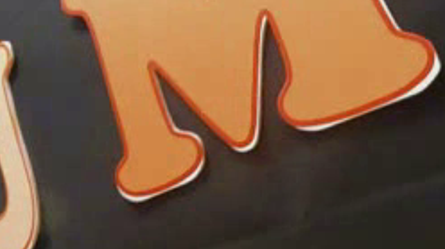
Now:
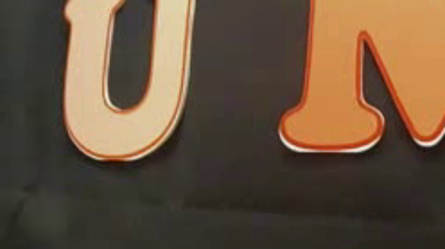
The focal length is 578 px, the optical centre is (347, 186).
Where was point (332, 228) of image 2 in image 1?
out of view
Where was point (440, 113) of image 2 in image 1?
[247, 112]
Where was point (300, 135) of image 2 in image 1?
[135, 184]
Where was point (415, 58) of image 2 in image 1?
[203, 67]
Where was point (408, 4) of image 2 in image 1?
[179, 18]
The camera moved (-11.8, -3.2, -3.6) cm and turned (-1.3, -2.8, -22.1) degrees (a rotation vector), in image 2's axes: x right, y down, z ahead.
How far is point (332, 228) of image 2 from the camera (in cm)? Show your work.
Same point in image 1: out of view, so can't triangulate
Depth ≈ 61.9 cm
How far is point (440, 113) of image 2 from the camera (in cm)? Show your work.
Same point in image 1: (247, 112)
Lens distortion: too large to triangulate
Depth ≈ 56.5 cm
